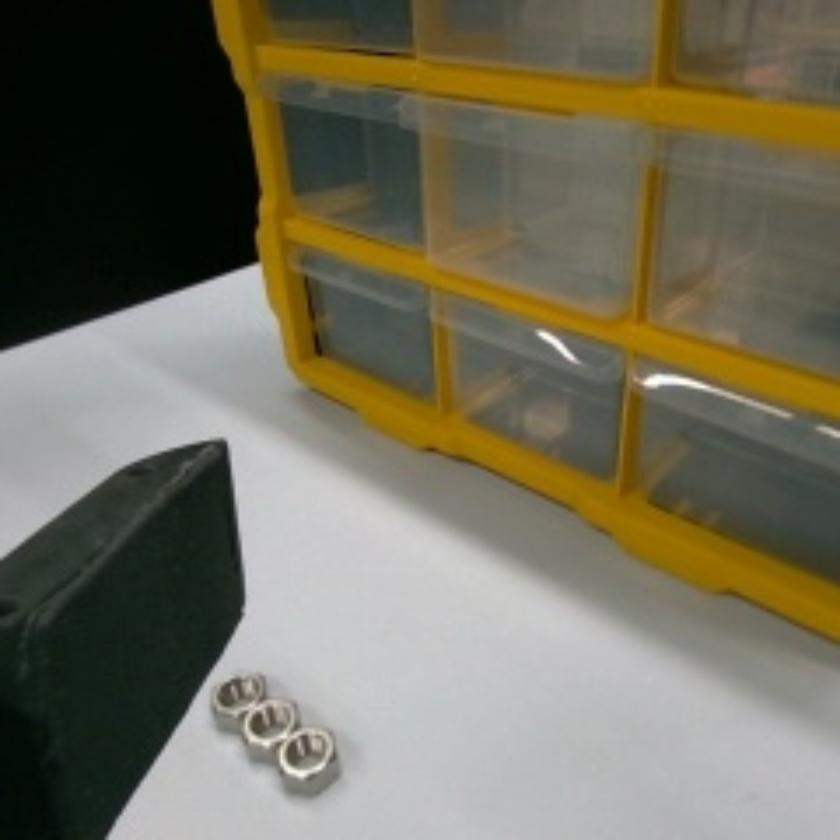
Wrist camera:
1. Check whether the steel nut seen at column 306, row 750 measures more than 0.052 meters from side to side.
No.
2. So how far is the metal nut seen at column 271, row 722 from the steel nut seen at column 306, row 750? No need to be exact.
Just about 2 centimeters.
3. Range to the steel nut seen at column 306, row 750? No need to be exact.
Approximately 29 centimeters.
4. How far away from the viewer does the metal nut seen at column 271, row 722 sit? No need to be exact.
It's about 30 centimeters away.
